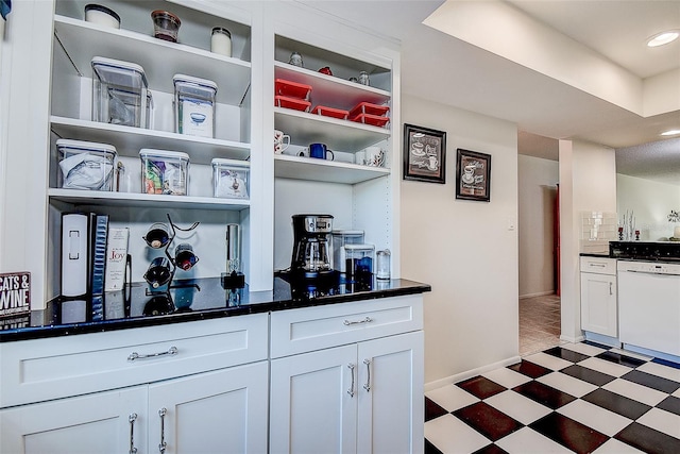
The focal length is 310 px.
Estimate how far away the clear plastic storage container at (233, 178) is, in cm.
131.4
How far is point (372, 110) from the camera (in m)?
1.578
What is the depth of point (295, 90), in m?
1.410
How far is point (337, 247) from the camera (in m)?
1.750
